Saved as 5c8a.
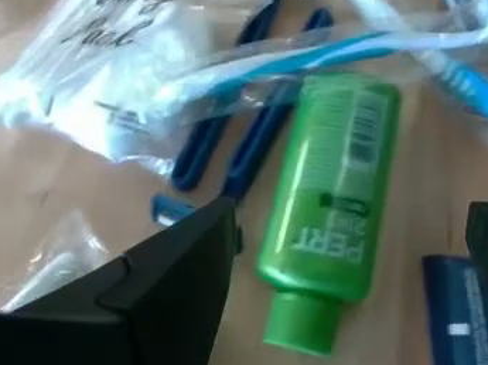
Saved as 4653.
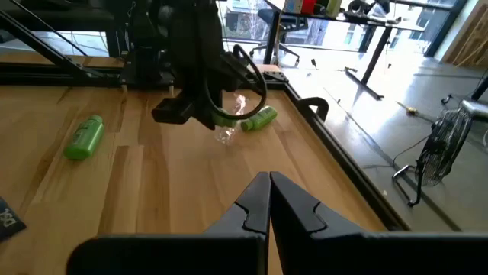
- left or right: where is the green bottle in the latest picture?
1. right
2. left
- 2
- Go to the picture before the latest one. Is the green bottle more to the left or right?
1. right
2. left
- 1
